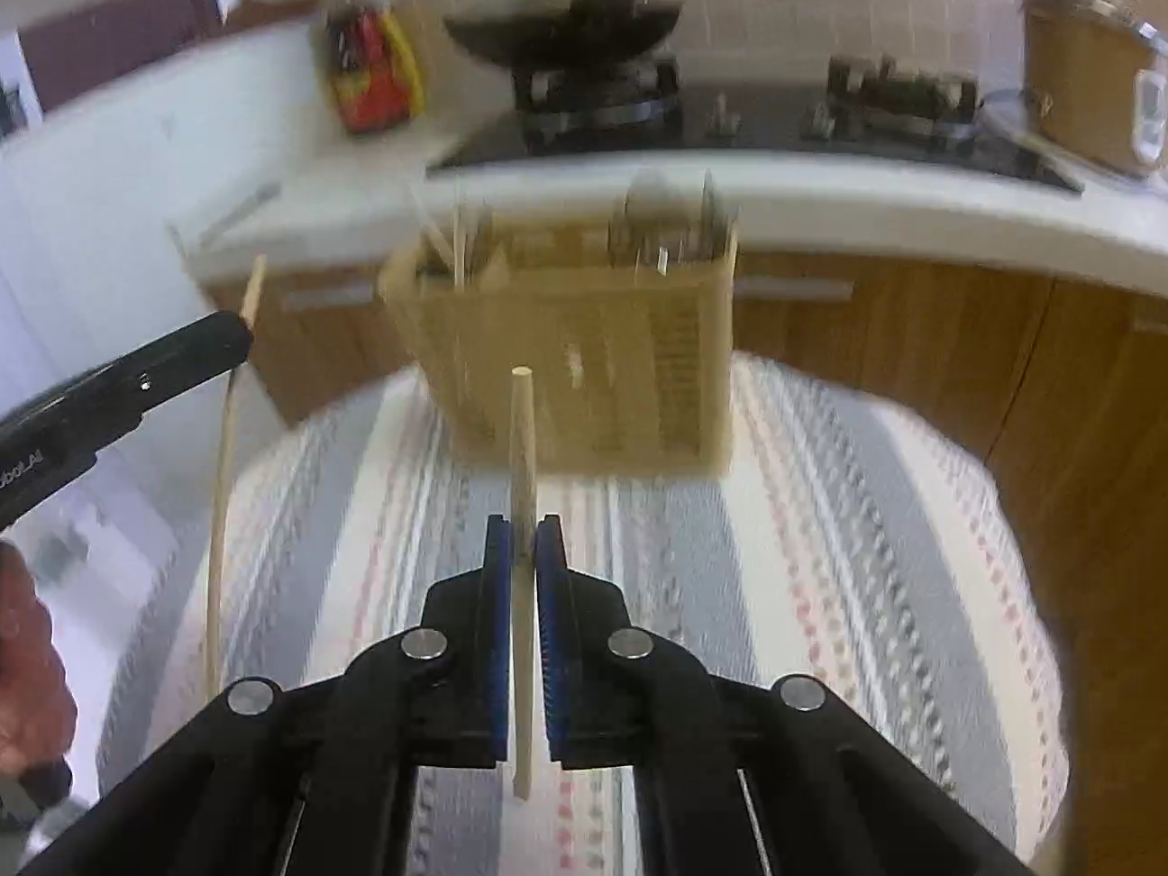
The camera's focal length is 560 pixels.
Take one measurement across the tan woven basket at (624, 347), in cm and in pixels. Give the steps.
True span ≈ 15.3 cm
Edge pixels: (557, 217), (557, 471)
Span in pixels = 471 − 217 = 254 px
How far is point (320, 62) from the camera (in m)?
0.801
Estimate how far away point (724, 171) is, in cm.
41.6
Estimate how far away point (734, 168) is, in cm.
42.1
